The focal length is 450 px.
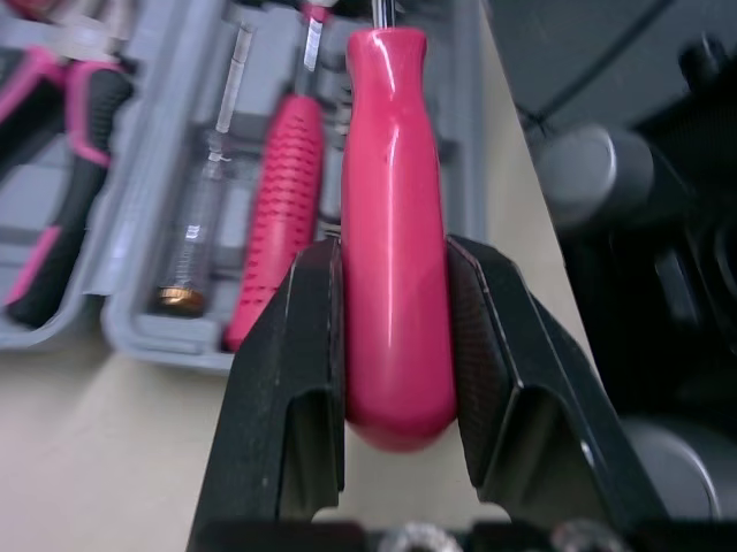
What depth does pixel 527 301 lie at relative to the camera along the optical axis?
6.7 cm

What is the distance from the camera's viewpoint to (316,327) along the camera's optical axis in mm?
63

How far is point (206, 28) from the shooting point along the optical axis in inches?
6.65

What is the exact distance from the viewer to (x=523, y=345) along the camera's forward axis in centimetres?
6.1

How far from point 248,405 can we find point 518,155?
21.4 cm

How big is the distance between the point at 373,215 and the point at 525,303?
0.03 metres

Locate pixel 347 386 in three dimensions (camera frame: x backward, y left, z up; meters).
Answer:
(-0.075, 0.004, -0.018)

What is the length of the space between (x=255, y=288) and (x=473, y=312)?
8.2 centimetres

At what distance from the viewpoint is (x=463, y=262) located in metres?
0.08

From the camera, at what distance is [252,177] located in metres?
0.16

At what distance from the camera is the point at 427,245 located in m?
0.08

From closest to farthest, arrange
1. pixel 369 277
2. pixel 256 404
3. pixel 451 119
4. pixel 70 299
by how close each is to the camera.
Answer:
1. pixel 256 404
2. pixel 369 277
3. pixel 70 299
4. pixel 451 119

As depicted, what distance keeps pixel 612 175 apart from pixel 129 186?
0.759ft

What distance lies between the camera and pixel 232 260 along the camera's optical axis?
14.8cm

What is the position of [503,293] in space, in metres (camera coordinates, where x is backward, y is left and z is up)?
(-0.068, -0.020, -0.003)

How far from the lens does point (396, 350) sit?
7.5cm

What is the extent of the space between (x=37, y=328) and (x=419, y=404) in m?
0.12

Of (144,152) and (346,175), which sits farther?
(144,152)

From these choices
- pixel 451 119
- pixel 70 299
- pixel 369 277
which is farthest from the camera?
pixel 451 119

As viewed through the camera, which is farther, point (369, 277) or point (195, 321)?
point (195, 321)

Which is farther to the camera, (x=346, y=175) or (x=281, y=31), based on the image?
(x=281, y=31)

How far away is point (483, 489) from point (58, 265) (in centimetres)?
13.7

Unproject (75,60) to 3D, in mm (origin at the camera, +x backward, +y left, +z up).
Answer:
(-161, 106, 78)
